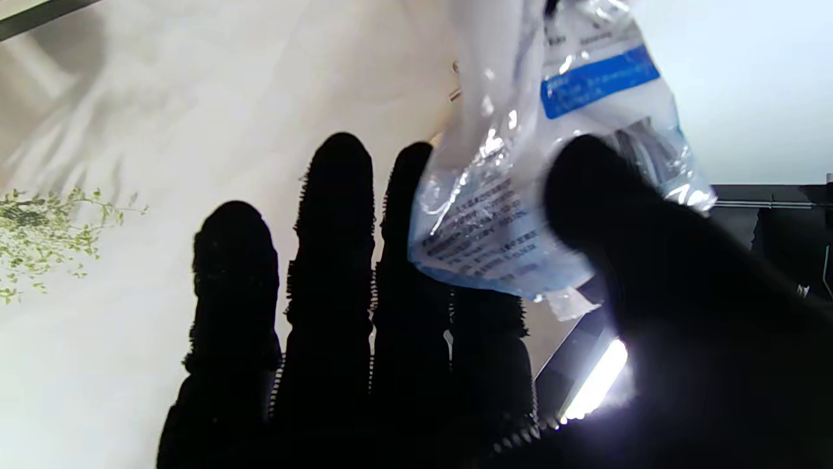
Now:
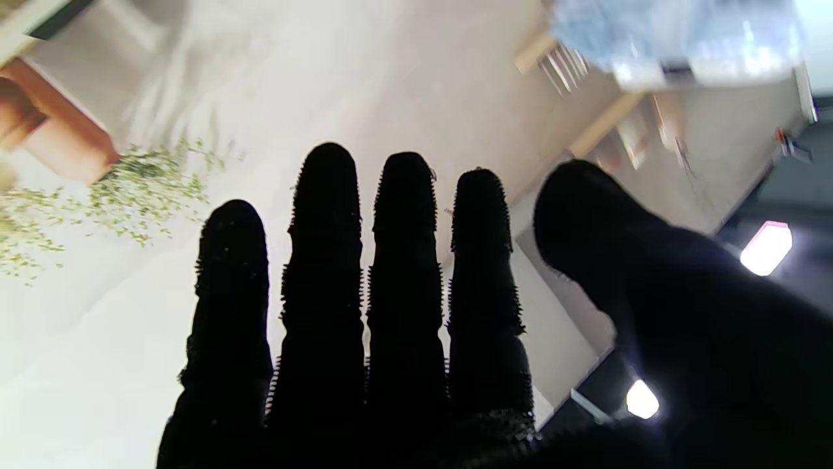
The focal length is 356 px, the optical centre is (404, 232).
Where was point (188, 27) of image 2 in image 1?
[101, 78]
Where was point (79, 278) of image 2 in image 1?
out of view
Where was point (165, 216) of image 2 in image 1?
[42, 269]
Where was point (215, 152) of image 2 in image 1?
[114, 203]
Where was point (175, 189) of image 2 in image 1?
[59, 240]
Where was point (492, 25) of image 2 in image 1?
[408, 110]
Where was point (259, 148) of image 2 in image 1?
[166, 202]
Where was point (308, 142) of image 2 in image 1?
[220, 200]
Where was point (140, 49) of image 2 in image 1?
[42, 95]
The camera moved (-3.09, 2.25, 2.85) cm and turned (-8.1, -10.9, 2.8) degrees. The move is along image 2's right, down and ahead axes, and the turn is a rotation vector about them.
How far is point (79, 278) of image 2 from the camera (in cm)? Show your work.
In image 1: out of view, so can't triangulate
Estimated depth ~ 51.3 cm
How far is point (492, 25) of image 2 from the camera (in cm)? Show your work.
In image 1: (408, 110)
Lens distortion: small
With the camera's turn undone = (408, 110) rotated by (8.1, 10.9, -2.8) degrees = (471, 45)
Disparity in x = 471 - 492 = -21 px
Pixels from centre = 471 - 404 = 67 px
Depth = (focal length * move right - pixels from centre * move ahead) / disparity = (356 * (-3.09) - 67 * 2.85) / (-21) = (-1100.04 - 190.95) / (-21) = -1290.99 / (-21) = 61.5 cm
